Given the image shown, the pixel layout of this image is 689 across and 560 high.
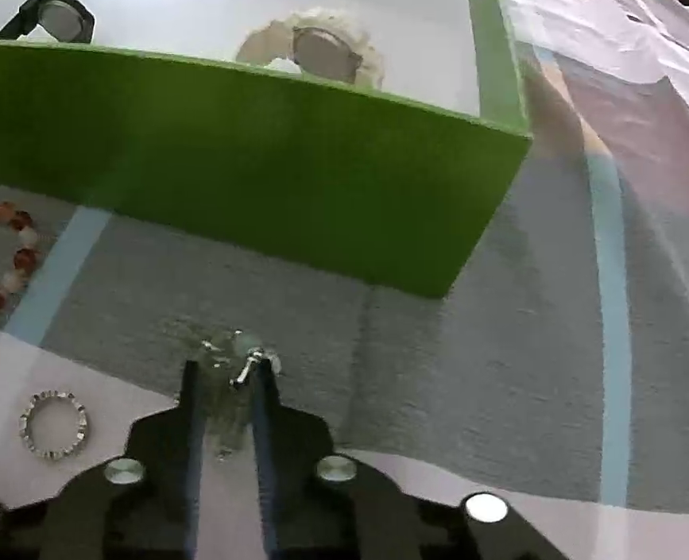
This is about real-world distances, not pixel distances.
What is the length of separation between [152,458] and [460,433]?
9.5 cm

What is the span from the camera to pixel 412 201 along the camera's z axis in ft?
0.426

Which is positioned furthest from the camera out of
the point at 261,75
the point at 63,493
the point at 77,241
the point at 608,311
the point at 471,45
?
the point at 471,45

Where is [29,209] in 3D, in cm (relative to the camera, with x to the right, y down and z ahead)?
(-12.1, -2.7, 16.0)

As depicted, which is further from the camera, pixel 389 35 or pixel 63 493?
pixel 389 35

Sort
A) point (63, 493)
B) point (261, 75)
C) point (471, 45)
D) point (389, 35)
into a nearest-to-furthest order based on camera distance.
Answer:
1. point (63, 493)
2. point (261, 75)
3. point (471, 45)
4. point (389, 35)

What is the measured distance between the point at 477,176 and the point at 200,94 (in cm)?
7.2

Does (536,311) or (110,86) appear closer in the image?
(110,86)

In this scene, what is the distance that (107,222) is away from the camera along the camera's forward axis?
163 mm

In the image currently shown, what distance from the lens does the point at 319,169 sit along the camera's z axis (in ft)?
0.415

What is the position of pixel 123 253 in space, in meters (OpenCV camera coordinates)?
(-0.076, -0.009, 0.157)

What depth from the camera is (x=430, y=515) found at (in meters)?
0.079

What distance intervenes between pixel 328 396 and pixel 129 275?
7.7 cm

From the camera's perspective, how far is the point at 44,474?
113 millimetres

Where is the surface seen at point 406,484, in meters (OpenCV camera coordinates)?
(0.020, 0.058, 0.132)

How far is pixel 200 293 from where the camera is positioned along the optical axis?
15.5 centimetres

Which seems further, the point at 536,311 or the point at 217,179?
the point at 536,311

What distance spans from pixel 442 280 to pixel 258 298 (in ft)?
0.196

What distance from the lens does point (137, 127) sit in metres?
0.125

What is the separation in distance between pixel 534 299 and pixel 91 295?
157 mm

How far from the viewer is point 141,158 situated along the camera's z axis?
13.6cm

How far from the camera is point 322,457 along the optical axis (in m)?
0.089

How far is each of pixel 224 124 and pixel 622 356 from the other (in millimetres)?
164
